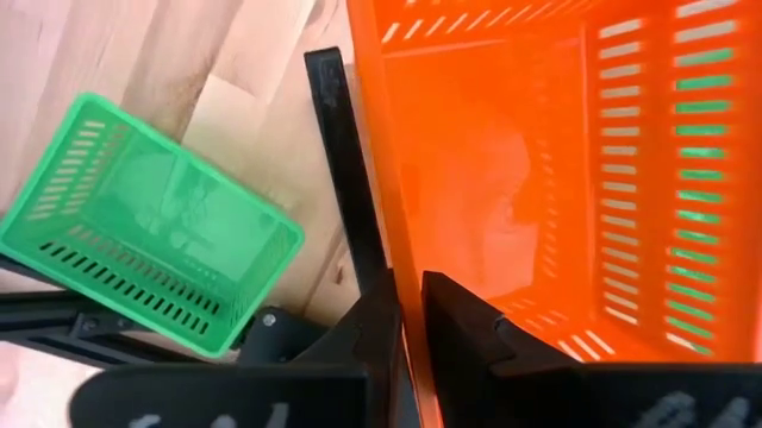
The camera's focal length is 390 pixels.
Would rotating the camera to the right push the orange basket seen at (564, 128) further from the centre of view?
no

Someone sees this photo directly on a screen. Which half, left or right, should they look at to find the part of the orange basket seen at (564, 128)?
right

